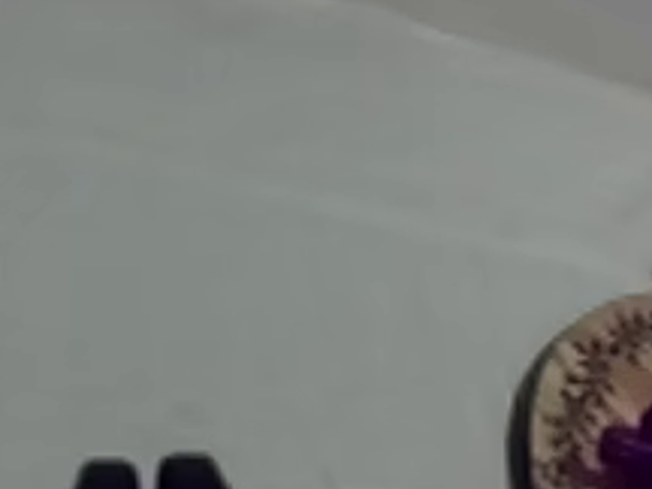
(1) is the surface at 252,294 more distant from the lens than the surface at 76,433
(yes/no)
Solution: yes
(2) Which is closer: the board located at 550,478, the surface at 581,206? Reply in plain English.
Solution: Looking at the board located at 550,478 and the surface at 581,206, what sits nearer the lens is the board located at 550,478.
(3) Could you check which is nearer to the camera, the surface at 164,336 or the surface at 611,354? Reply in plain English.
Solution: Comparing the surface at 164,336 and the surface at 611,354, the smaller distance from the camera belongs to the surface at 164,336.
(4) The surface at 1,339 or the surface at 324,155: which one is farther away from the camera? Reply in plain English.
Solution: Measured from the camera, the farther of the surface at 1,339 and the surface at 324,155 is the surface at 324,155.
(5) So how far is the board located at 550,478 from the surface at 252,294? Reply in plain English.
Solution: A straight line from the board located at 550,478 to the surface at 252,294 would be 136 millimetres long.
